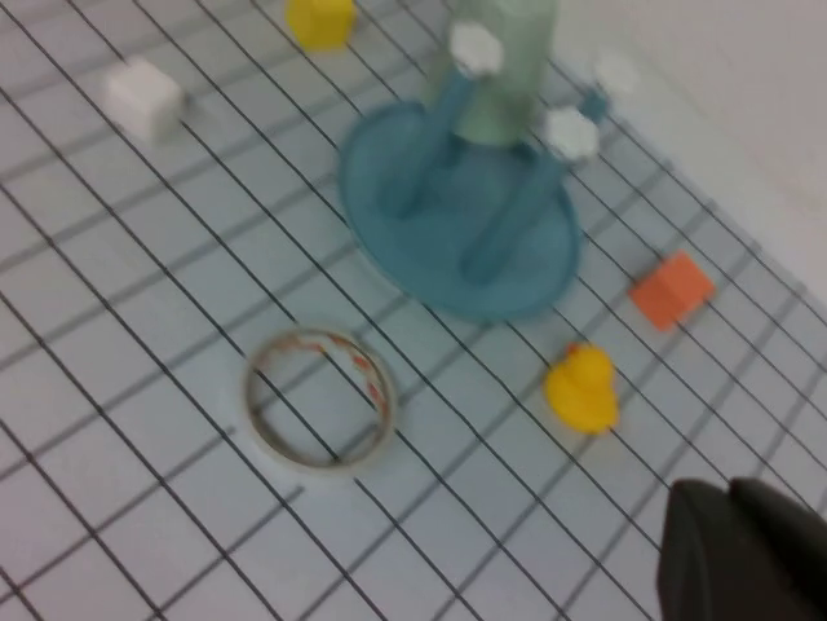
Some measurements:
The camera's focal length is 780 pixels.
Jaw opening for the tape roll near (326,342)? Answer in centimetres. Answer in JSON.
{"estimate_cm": 8.5}
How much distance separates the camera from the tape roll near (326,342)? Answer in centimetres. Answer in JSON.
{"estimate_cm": 46.3}
